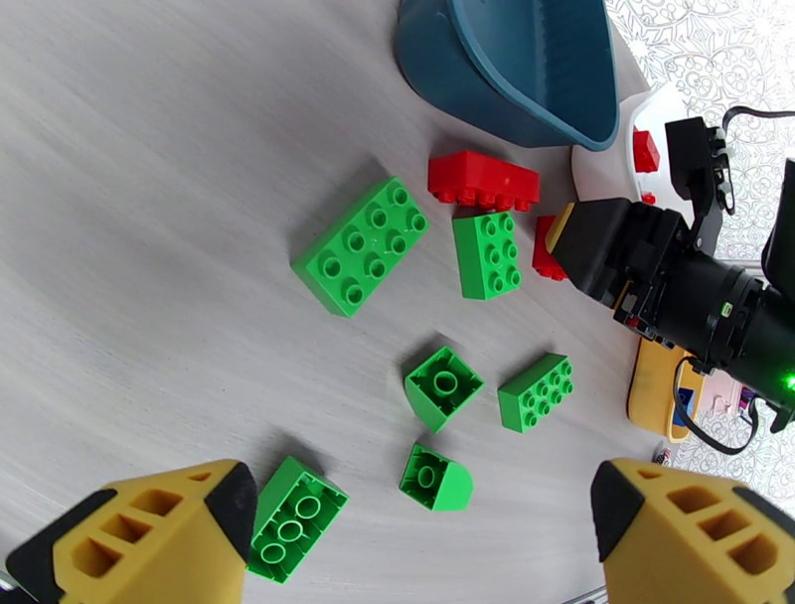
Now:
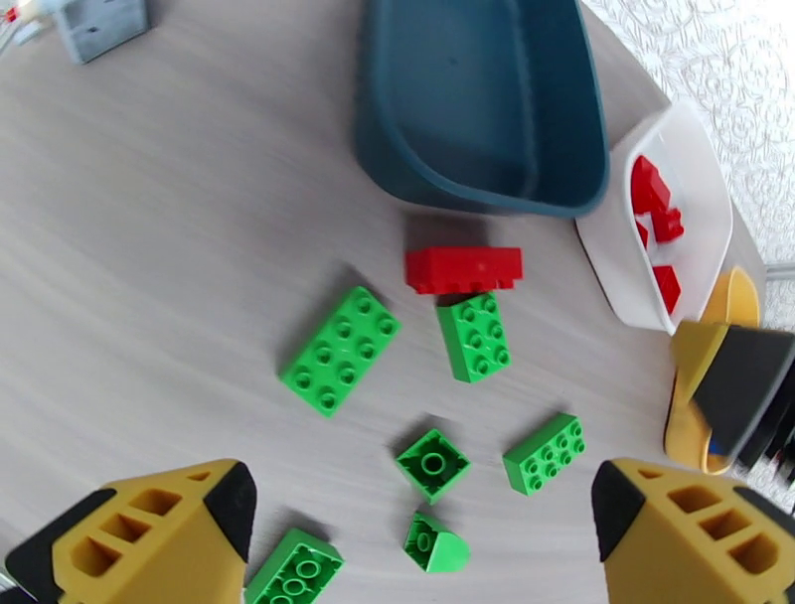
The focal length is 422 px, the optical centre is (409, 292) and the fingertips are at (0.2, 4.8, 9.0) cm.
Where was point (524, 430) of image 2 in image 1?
[517, 365]
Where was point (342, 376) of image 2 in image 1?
[371, 268]
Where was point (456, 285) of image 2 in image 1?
[482, 195]
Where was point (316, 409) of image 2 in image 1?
[338, 304]
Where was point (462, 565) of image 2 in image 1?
[465, 504]
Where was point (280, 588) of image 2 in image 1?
[274, 534]
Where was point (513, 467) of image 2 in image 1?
[510, 400]
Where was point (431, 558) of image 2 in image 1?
[438, 494]
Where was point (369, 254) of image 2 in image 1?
[396, 153]
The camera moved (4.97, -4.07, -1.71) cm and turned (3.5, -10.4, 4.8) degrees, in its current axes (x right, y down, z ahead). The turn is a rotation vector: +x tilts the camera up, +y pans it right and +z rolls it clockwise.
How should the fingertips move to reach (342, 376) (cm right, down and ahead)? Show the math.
Match in image 1: (371, 268)
Lens distortion: small
Without the rotation = (371, 268) rotated by (-3.5, 10.4, -4.8) degrees = (447, 294)
Shift in x = 447 - 342 = 105 px
Pixels from centre = 447 - 409 = 38 px
Depth = (focal length × move right - pixels from centre × move ahead) / shift = (422 × 4.97 - 38 × (-1.71)) / 105 = (2097.34 - (-64.98)) / 105 = 2162.32 / 105 = 20.6 cm
Right of the camera ≈ -3.4 cm
Down from the camera ≈ 4.2 cm
From the fingertips = (right, down, depth) - fingertips = (-3.4, 4.2, 20.6) - (0.2, 4.8, 9.0) = (-3.6, -0.6, 11.6) cm
Is that point where the fingertips would close? no
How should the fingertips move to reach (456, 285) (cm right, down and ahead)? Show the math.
Match in image 1: (482, 195)
Lens distortion: small
Without the rotation = (482, 195) rotated by (-3.5, 10.4, -4.8) degrees = (555, 209)
Shift in x = 555 - 456 = 99 px
Pixels from centre = 555 - 409 = 146 px
Depth = (focal length × move right - pixels from centre × move ahead) / shift = (422 × 4.97 - 146 × (-1.71)) / 99 = (2097.34 - (-249.66)) / 99 = 2347 / 99 = 23.7 cm
Right of the camera = (x - centre x) × depth / focal length = (456 - 409) × 23.7 / 422 = 2.6 cm
Down from the camera = (y - centre y) × depth / focal length = (285 - 292) × 23.7 / 422 = -0.4 cm
From the fingertips = (right, down, depth) - fingertips = (2.6, -0.4, 23.7) - (0.2, 4.8, 9.0) = (2.4, -5.2, 14.7) cm
Is that point where the fingertips would close? no
